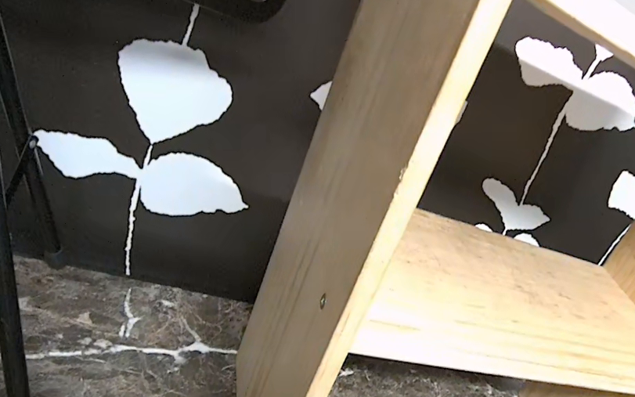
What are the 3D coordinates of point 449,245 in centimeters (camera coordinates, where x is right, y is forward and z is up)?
(12.2, 47.2, -4.0)

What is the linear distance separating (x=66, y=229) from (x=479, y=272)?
17.50 inches

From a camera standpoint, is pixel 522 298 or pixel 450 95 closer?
pixel 450 95

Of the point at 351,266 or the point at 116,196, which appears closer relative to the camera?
the point at 351,266

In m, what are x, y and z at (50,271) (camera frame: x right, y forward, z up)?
(-0.254, 0.609, -0.075)

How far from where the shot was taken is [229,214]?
0.65 m

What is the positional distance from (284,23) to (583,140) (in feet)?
1.25

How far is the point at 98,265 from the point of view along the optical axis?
2.169 ft

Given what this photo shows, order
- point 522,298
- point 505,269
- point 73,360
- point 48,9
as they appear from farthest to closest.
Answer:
point 48,9 → point 73,360 → point 505,269 → point 522,298

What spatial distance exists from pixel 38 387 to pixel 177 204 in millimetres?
221

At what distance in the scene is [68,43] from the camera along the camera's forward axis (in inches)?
22.52

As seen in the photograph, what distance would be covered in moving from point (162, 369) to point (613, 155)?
587 mm

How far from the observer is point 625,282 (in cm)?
54.6

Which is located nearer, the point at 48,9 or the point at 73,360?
the point at 73,360

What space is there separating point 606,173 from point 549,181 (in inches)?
3.39

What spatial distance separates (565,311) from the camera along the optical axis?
44.4cm

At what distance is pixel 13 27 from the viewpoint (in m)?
0.57

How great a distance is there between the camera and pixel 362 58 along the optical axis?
0.39m

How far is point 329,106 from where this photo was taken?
1.486 ft

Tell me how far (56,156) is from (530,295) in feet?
1.58

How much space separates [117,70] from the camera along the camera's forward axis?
1.909 feet

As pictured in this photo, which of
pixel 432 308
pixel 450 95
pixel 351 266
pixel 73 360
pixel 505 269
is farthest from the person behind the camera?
pixel 73 360

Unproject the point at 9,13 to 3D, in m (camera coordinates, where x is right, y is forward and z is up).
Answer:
(-0.249, 0.561, 0.140)
